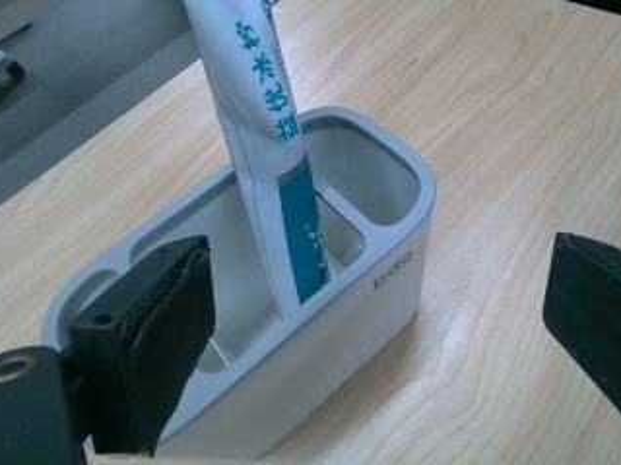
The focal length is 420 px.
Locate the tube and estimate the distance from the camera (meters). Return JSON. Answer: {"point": [274, 165], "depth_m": 0.15}
